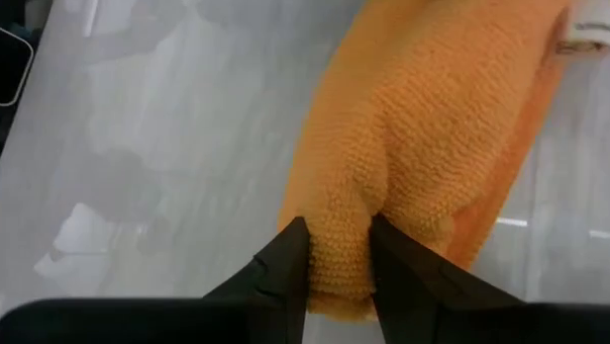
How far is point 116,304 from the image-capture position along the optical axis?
0.035m

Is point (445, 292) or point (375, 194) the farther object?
point (375, 194)

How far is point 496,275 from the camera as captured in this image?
0.325 ft

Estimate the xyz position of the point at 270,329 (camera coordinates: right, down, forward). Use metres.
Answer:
(-0.005, 0.022, 0.045)

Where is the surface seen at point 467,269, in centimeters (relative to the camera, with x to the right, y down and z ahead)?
(5.0, 3.0, 10.0)

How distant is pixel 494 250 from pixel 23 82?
0.830ft

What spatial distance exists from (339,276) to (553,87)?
89mm

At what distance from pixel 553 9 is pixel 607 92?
30 millimetres

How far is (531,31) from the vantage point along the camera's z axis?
0.313 ft

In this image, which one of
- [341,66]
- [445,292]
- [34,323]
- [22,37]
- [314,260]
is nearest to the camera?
[34,323]

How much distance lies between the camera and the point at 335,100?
0.109m

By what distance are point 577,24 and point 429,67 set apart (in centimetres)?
5.0

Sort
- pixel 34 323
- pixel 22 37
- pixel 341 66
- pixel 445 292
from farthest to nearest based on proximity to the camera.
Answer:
pixel 22 37
pixel 341 66
pixel 445 292
pixel 34 323

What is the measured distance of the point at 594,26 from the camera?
0.097 meters

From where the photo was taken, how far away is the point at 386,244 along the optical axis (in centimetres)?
8.5

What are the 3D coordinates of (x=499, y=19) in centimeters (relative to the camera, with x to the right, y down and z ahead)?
(5.7, -4.5, 9.4)

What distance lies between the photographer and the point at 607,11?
0.096 metres

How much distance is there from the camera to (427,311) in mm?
63

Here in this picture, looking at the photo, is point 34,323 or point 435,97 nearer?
point 34,323

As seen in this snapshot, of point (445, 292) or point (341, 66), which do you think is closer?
point (445, 292)

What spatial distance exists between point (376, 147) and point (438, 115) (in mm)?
20

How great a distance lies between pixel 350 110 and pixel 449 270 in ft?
0.177

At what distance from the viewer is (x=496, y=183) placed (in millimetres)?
98
